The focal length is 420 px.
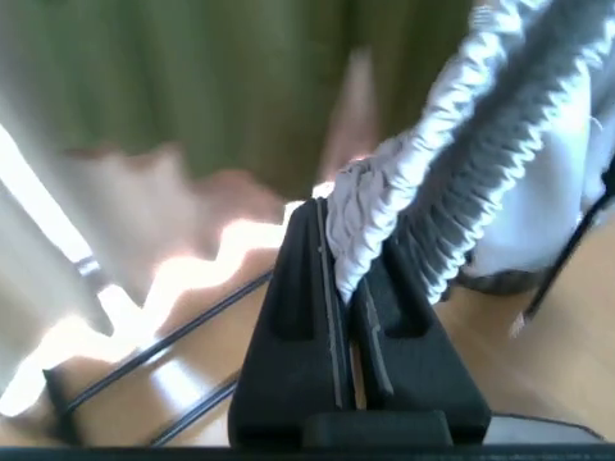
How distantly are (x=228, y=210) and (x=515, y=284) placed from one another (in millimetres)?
631

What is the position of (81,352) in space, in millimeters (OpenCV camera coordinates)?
(-481, 260, 881)

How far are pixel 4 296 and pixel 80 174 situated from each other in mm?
294

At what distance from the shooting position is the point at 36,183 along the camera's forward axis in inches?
23.32

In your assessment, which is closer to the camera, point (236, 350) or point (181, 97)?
point (181, 97)

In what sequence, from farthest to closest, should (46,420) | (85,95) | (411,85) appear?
(46,420), (85,95), (411,85)

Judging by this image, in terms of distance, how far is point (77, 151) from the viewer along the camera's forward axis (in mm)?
605

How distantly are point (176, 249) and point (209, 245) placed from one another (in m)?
0.072

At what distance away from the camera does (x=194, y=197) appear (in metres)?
0.806

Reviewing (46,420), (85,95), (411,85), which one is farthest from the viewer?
(46,420)

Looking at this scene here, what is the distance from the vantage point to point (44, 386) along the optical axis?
2.713 ft

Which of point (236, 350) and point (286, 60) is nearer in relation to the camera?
point (286, 60)

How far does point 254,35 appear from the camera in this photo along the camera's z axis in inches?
16.49

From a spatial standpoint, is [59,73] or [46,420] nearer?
[59,73]

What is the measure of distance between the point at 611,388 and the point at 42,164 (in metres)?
1.049

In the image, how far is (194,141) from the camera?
0.544 meters

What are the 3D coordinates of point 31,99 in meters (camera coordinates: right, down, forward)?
(-0.349, -0.166, 0.521)

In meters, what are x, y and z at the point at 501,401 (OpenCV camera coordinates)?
(0.365, 0.322, 0.791)

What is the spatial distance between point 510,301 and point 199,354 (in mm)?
681

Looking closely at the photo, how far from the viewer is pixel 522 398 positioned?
2.592 feet

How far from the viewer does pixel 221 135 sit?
55.0 cm

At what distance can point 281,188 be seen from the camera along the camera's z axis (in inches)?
23.95

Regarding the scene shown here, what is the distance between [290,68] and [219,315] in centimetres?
62.8
